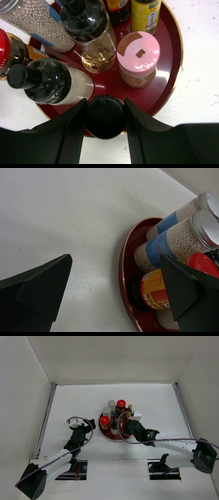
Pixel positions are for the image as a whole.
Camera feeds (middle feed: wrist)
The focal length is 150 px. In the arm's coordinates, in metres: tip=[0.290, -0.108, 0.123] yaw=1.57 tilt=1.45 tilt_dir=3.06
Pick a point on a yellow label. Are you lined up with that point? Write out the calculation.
Yellow label: pixel (156, 289)
Where the gripper would land if lowered vertically: (75, 283)
Error right in the picture ~ 0.088 m
Error up in the picture ~ -0.013 m
Picture right, in the arm's axes = (cos(yaw), sin(yaw)) = (cos(1.57), sin(1.57)) = (0.001, 1.000)
Picture up, in the arm's axes = (-sin(yaw), cos(yaw)) = (-1.000, 0.001)
Move = error right * picture right + error up * picture up = 0.088 * (0.001, 1.000) + (-0.013) * (-1.000, 0.001) = (0.013, 0.088) m
Target = tip + move = (0.290, -0.108) + (0.013, 0.088) = (0.303, -0.020) m
Length of the move = sqrt(0.013**2 + 0.088**2) = 0.089 m
Lined up (within 0.02 m)? 0.089 >= 0.02, so no
